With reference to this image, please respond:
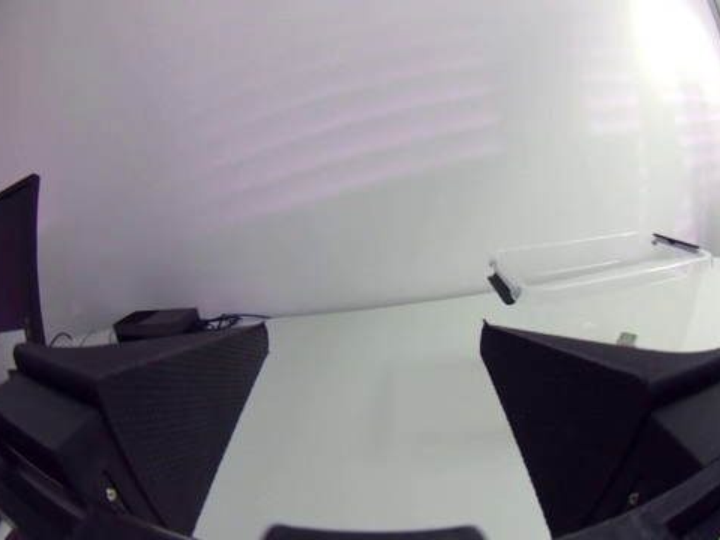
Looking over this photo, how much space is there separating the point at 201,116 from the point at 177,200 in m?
0.231

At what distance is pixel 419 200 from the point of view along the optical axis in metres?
0.767

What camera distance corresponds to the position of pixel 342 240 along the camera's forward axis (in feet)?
2.634

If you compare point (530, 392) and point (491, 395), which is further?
point (491, 395)

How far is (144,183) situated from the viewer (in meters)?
0.799

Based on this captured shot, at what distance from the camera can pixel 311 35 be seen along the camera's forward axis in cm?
67.7

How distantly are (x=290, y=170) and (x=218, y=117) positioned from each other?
244 millimetres

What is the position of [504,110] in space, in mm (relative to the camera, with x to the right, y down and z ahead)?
(346, -379, 696)

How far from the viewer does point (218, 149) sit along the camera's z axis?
76.4 cm

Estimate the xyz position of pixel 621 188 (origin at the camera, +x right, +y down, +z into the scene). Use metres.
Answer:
(0.721, -0.212, 0.714)

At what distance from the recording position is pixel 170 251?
33.19 inches

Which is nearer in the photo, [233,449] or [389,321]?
[233,449]

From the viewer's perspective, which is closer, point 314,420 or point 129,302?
point 314,420

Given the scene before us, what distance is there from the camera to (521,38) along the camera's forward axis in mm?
640

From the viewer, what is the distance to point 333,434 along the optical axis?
398 millimetres

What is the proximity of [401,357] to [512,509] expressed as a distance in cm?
34.7

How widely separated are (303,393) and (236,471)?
0.180 metres

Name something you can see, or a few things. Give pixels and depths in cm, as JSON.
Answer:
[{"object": "container", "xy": [588, 263], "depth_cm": 42.5}, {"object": "black box", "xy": [156, 321], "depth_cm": 74.0}]
